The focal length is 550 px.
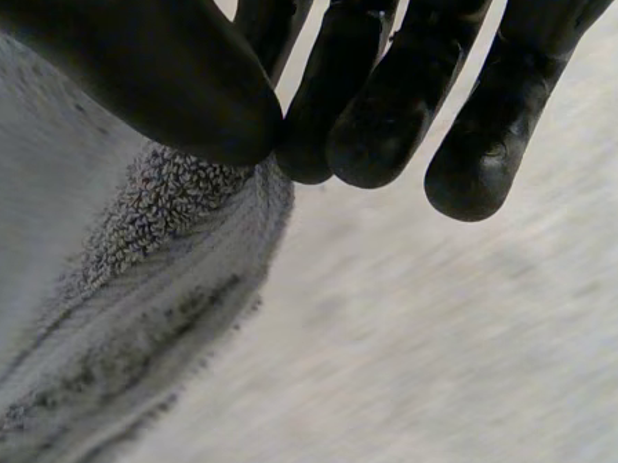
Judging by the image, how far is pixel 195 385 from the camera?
55.9 centimetres

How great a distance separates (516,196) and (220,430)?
0.390 metres

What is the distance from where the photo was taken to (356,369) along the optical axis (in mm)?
549

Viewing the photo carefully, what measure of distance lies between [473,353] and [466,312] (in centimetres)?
4.1

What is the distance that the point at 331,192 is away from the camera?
592 millimetres

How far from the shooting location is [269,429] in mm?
543

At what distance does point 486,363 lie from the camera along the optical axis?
1.772 ft

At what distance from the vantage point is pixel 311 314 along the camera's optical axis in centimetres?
56.5

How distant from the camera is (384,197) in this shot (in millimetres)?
587

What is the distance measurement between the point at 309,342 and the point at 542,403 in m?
0.232

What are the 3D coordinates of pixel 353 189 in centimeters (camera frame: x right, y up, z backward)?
(4.8, 4.6, -59.0)

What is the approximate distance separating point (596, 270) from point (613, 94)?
197mm

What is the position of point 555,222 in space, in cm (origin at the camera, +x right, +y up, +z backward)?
(25.4, 0.9, -56.5)

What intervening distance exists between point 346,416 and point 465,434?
0.115m

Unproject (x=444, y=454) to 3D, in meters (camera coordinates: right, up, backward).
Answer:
(0.130, -0.214, -0.524)

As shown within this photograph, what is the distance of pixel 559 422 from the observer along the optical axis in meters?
0.521

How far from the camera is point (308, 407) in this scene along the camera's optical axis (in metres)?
0.545

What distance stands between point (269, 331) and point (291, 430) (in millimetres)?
100
